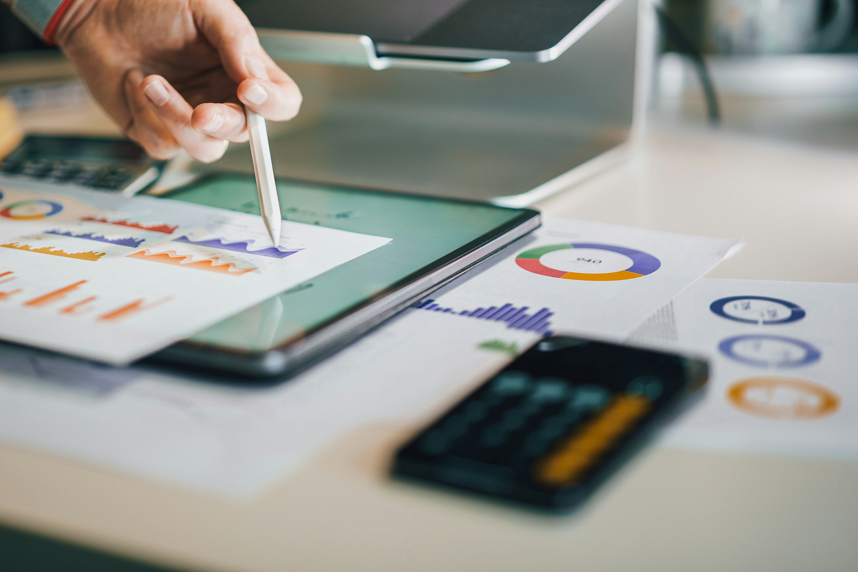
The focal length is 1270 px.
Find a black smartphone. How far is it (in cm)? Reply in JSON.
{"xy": [553, 423], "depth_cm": 40.5}
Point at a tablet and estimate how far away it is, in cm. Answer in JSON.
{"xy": [347, 284], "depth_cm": 49.6}
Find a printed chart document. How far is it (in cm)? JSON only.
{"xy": [583, 278], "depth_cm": 52.8}
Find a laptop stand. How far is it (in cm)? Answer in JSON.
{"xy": [465, 113], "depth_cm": 78.0}
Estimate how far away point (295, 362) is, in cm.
44.5
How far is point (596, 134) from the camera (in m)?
0.724
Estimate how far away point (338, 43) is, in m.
0.656
